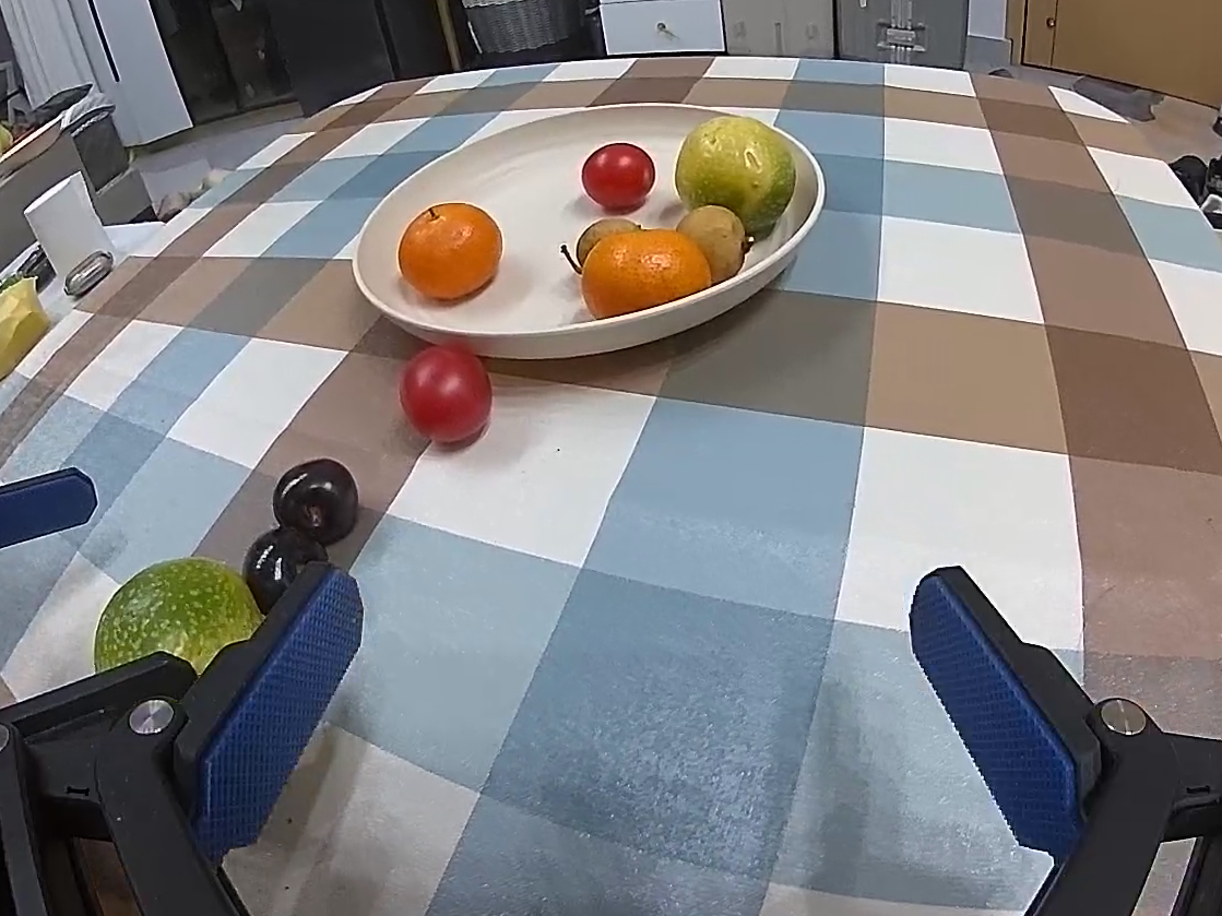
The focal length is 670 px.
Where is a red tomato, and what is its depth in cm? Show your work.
Pixel: (619, 174)
Opposite edges: (582, 177), (654, 177)
Apparent size = 654 - 582 = 72 px
True size: about 3.2 cm
Distance = focal length * true size / apparent size = 670 * 3.2 / 72 = 29.8 cm
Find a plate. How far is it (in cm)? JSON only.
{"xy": [523, 174], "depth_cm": 33.5}
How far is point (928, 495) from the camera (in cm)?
16.7
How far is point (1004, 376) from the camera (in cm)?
19.4
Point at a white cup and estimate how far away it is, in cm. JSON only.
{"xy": [68, 252], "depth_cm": 60.8}
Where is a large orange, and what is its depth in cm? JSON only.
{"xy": [450, 252], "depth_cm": 24.5}
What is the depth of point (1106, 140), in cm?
32.1
